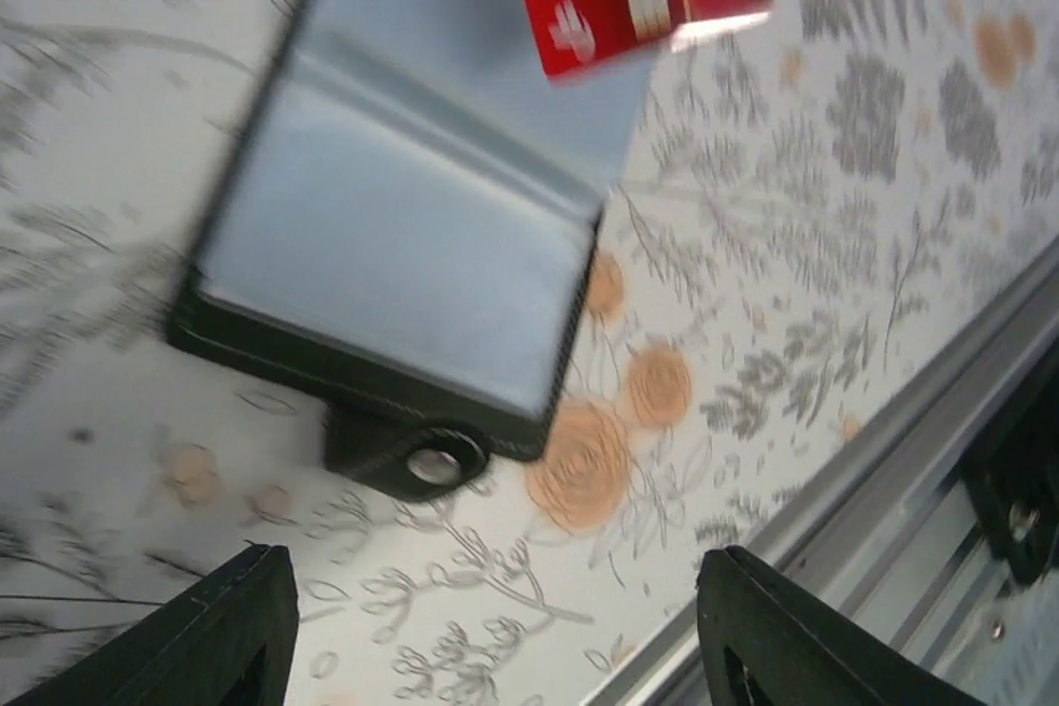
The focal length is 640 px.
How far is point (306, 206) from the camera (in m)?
0.16
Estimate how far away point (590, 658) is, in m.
0.19
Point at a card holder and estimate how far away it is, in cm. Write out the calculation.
Location: (387, 278)
Edge pixels: (225, 169), (584, 291)
Apparent size = √((584 - 225)² + (291 - 169)²) = 379 px
Actual size ≈ 10.4 cm
Depth = focal length · actual size / apparent size = 640 · 10.4 / 379 = 17.6 cm
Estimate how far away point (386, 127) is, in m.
0.17
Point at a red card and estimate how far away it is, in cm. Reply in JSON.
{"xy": [587, 30], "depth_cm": 14.6}
